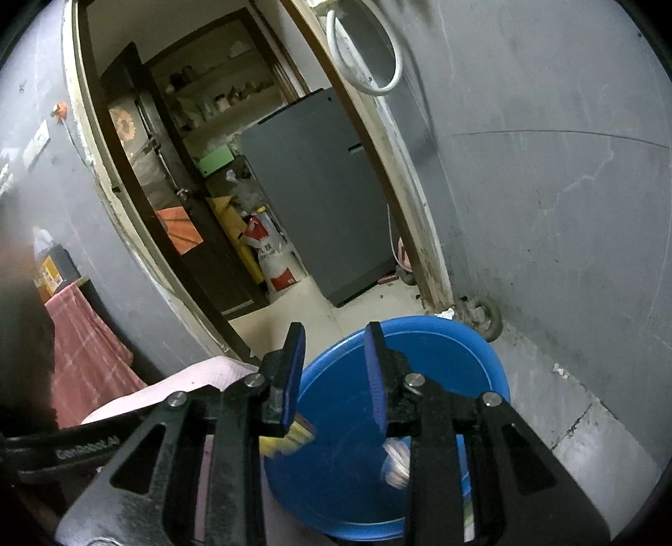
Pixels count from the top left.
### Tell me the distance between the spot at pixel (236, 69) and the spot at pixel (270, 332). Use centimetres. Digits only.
184.4

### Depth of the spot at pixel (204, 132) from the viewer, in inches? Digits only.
60.0

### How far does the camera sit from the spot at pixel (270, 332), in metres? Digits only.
1.277

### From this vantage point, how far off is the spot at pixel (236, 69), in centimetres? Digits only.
140.4

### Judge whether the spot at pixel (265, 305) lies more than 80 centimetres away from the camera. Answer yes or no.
Yes.

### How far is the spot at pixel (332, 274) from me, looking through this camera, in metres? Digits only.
1.112

